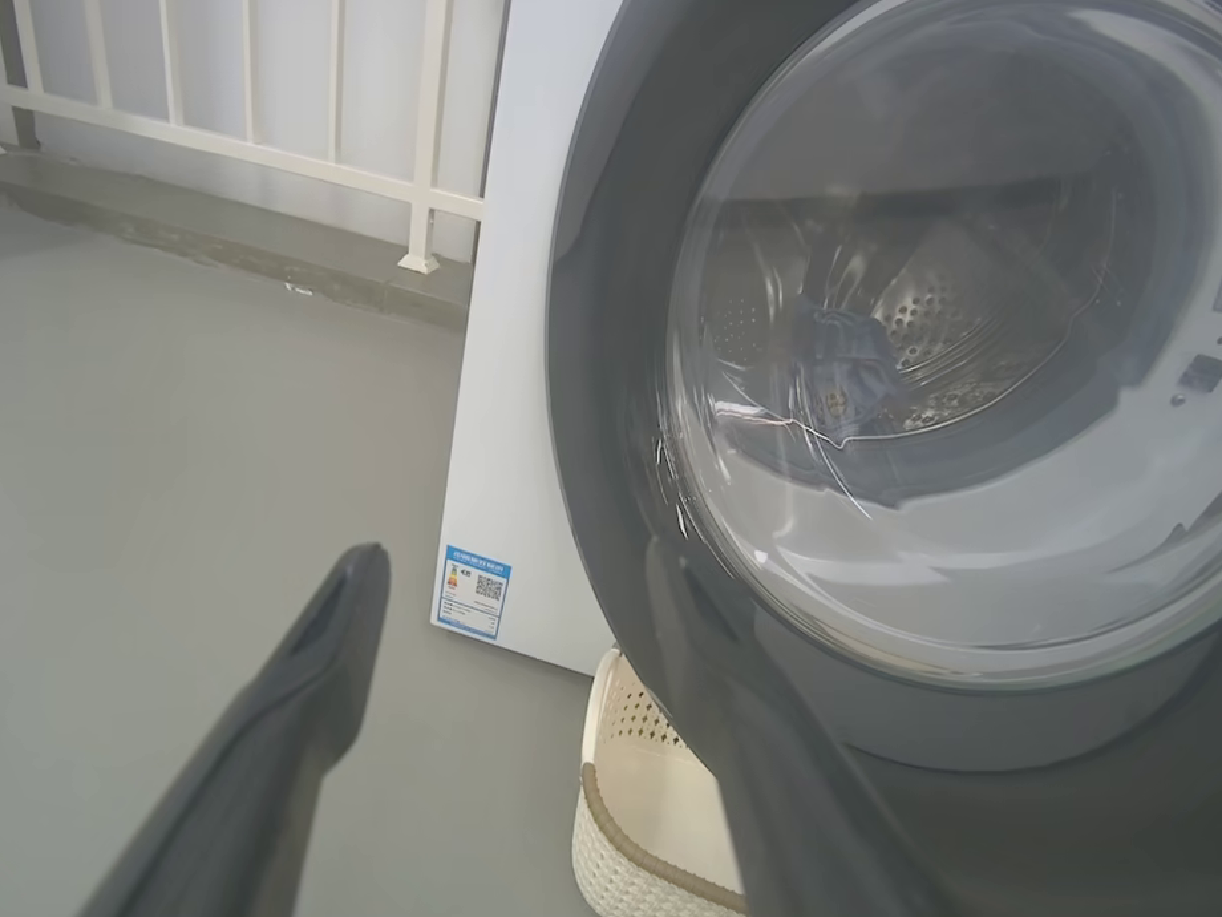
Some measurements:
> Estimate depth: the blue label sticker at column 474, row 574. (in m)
0.614 metres, roughly.
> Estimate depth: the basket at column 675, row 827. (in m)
0.552 metres, roughly.
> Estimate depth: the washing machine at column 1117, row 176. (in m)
0.366 metres, roughly.
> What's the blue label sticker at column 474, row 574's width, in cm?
Maybe 6.2 centimetres.
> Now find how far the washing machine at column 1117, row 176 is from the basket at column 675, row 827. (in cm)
56.6 centimetres
